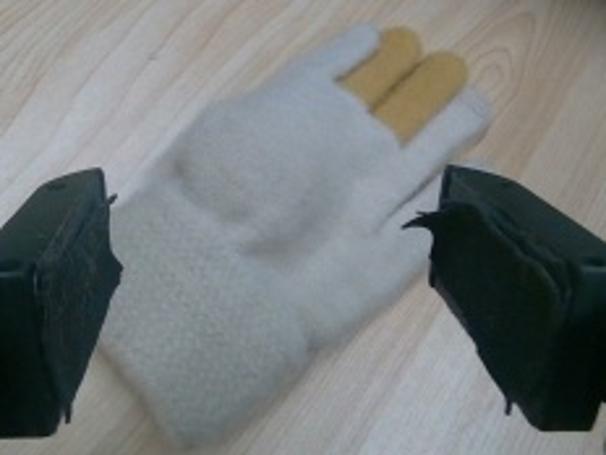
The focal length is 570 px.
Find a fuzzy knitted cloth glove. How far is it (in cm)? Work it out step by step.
Pixel: (267, 252)
Endpoints: (205, 113), (368, 317)
Size in pixels = √((368 − 205)² + (317 − 113)²) = 261 px
Physical size ≈ 9.0 cm
Depth = focal length × physical size ÷ size in pixels = 570 × 9.0 ÷ 261 = 19.7 cm
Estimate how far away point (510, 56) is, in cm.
28.1
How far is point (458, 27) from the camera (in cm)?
28.4
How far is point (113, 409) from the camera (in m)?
0.171
